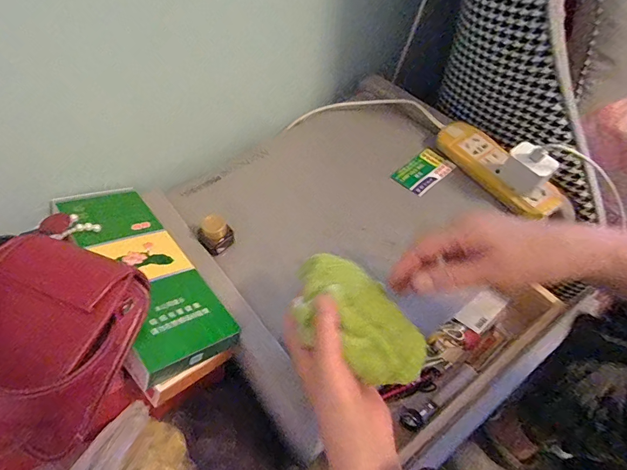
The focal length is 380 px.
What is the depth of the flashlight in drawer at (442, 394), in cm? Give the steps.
Edges: (402, 426), (472, 367)
Physical span: about 13.2 cm
Span in pixels = sqrt((472 - 402)^2 + (426 - 367)^2) = 92 px
Depth = focal length * physical span / span in pixels = 380 * 13.2 / 92 = 54.5 cm
